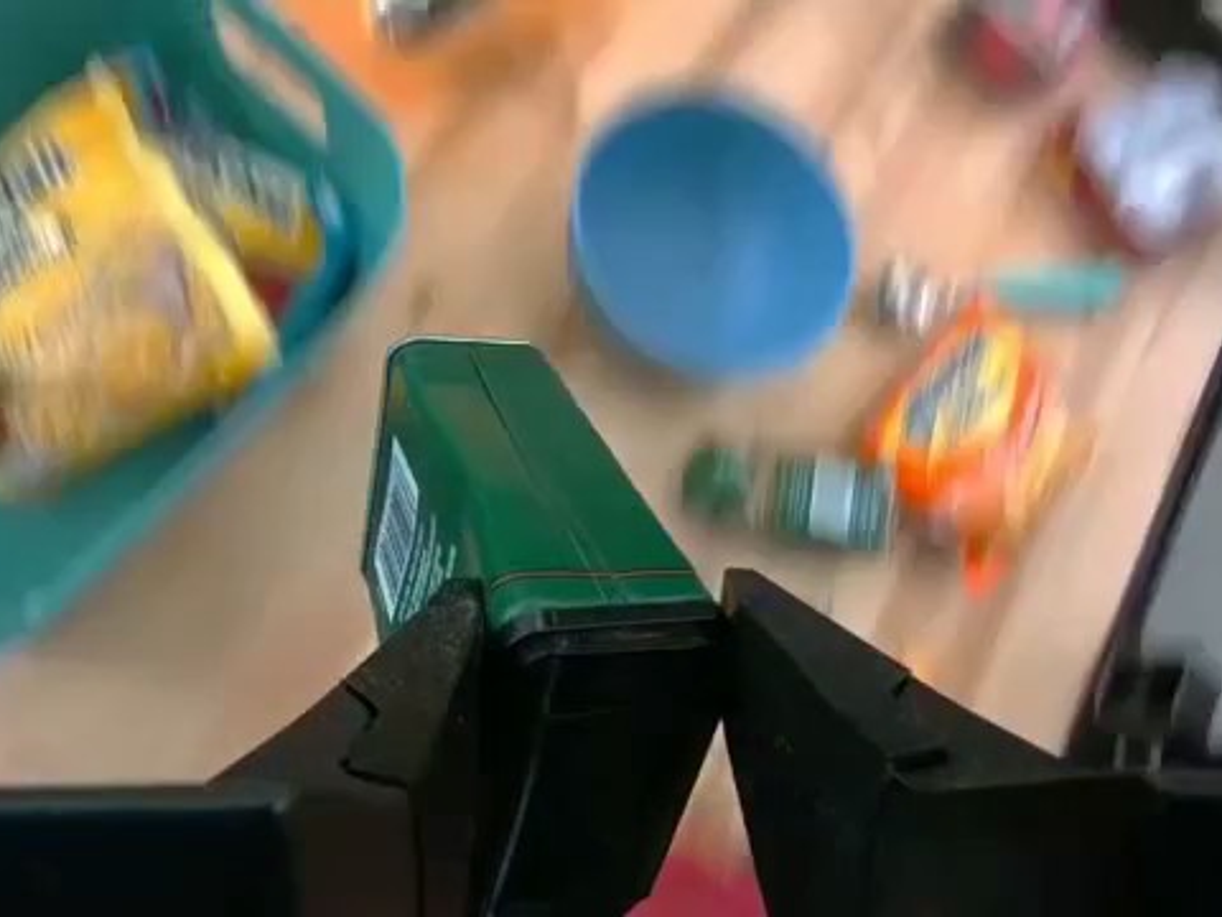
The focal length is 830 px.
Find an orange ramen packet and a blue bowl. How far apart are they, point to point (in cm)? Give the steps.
Orange ramen packet: pixel (976, 434), depth ~ 45.3 cm
Blue bowl: pixel (709, 215), depth ~ 46.3 cm
Difference in the image plane ~ 19.1 cm
Depth difference = 46.3 - 45.3 = 1.0 cm
Straight-line distance = sqrt(difference in the image plane**2 + depth difference**2) = sqrt(19.1**2 + 1.0**2) = 19.1 cm
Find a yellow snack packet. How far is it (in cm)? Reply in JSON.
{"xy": [64, 268], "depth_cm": 31.7}
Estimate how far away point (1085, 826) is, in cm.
4.3
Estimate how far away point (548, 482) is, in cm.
11.4
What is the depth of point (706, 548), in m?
0.442
